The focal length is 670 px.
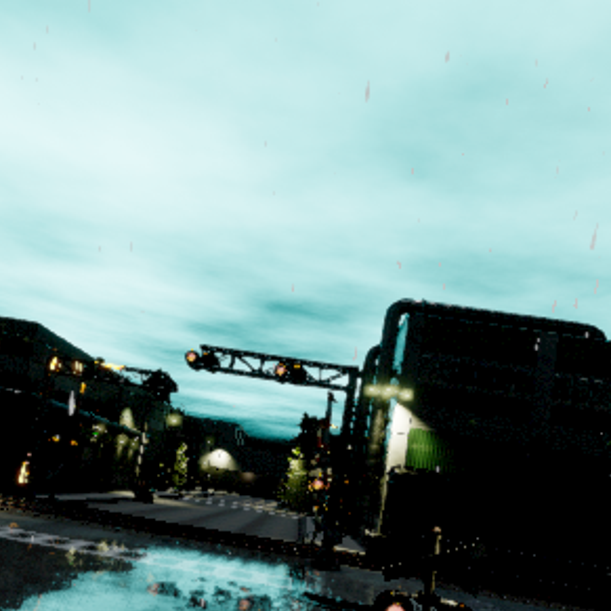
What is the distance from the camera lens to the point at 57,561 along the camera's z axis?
19396mm

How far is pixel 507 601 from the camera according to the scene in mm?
28487

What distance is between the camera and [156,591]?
17.5m

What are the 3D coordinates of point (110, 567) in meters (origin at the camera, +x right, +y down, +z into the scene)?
(-6.22, 8.45, 19.93)

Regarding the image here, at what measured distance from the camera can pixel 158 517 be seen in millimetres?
43251

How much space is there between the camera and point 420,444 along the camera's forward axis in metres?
40.3

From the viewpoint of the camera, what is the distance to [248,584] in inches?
844

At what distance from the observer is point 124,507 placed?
47.7 metres

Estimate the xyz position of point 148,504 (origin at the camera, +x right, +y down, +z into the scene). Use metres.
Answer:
(-13.61, 17.49, 54.85)

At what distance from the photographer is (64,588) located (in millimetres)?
15652

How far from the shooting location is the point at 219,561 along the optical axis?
26042 mm

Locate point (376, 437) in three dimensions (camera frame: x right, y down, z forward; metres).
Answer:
(4.27, 8.54, 41.09)
